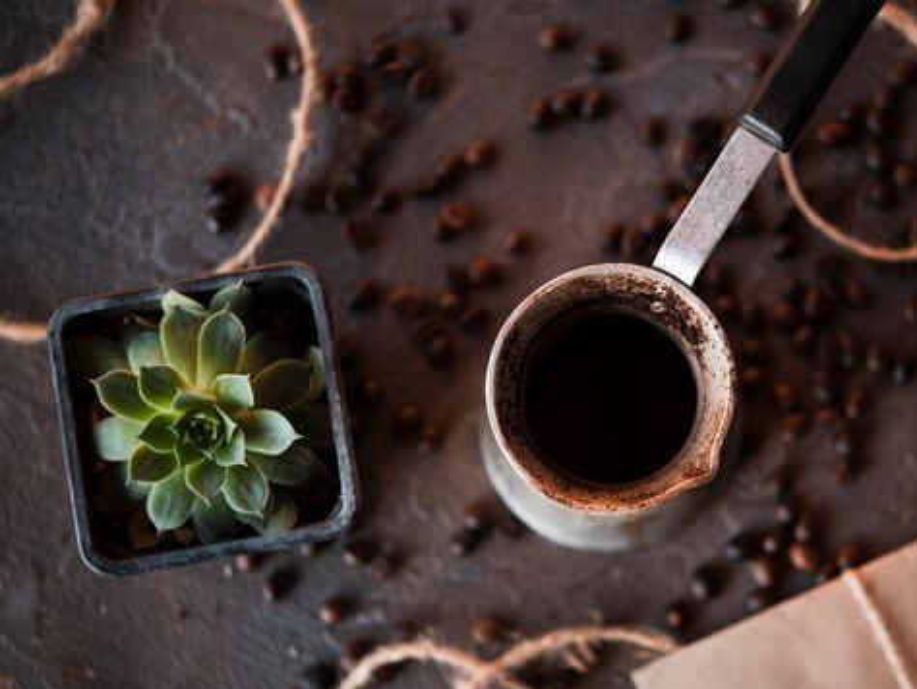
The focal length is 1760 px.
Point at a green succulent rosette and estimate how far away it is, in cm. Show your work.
Location: (206, 419)
Edge pixels: (126, 329), (295, 521)
Span in pixels = √((295 - 126)² + (521 - 329)²) = 256 px
True span ≈ 6.7 cm
Distance from the camera = focal length × true span / span in pixels = 1760 × 6.7 / 256 = 46.1 cm
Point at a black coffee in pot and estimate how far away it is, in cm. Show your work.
Location: (608, 397)
Edge pixels: (534, 351), (683, 444)
Span in pixels = √((683 - 534)² + (444 - 351)²) = 176 px
True span ≈ 4.8 cm
Distance from the camera = focal length × true span / span in pixels = 1760 × 4.8 / 176 = 48.0 cm
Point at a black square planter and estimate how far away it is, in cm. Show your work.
Location: (80, 395)
Edge pixels: (72, 508), (327, 322)
Span in pixels = √((327 - 72)² + (508 - 322)²) = 316 px
True span ≈ 8.5 cm
Distance from the camera = focal length × true span / span in pixels = 1760 × 8.5 / 316 = 47.3 cm
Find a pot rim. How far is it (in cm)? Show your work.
Location: (662, 314)
Edge pixels: (507, 461), (714, 316)
Span in pixels = √((714 - 507)² + (461 - 316)²) = 253 px
True span ≈ 6.6 cm
Distance from the camera = focal length × true span / span in pixels = 1760 × 6.6 / 253 = 45.9 cm
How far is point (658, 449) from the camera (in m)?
0.485
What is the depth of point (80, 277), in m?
0.541
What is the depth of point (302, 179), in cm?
54.2
